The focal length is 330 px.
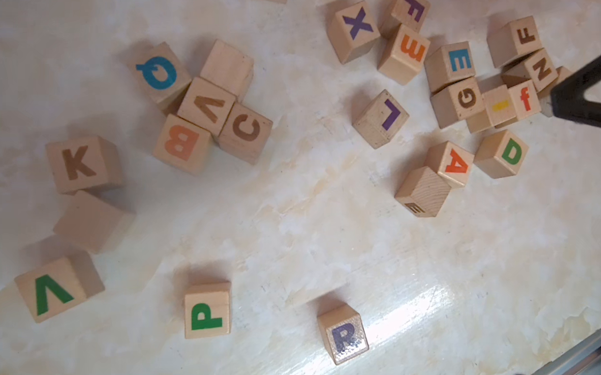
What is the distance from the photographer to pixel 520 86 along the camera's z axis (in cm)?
28.2

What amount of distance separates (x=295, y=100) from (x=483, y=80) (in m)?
0.190

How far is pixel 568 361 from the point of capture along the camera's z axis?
0.302 metres

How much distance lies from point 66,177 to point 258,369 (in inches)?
7.22

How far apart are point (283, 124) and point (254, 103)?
1.07 inches

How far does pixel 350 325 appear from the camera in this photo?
24.0 centimetres

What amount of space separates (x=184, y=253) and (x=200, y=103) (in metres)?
0.105

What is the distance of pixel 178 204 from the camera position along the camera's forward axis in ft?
0.849

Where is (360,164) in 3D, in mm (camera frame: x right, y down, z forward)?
(54, -18, 284)

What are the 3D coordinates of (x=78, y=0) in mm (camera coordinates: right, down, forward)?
(-157, -125, 262)

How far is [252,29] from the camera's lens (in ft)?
0.917

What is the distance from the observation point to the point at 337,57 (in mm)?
289

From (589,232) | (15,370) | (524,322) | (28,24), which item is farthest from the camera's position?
(589,232)

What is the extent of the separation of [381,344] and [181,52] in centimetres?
27.8

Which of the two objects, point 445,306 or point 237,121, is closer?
point 237,121

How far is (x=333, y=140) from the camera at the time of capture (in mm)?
282

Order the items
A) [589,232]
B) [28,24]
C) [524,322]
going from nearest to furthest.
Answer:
[28,24]
[524,322]
[589,232]

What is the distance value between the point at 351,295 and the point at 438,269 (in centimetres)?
8.7

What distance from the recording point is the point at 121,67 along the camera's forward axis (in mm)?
262

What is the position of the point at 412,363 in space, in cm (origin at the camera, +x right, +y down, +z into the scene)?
(10.1, 14.9, 27.5)

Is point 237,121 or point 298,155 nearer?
point 237,121

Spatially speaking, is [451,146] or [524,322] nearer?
[451,146]

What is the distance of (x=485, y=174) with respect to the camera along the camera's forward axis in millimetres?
303
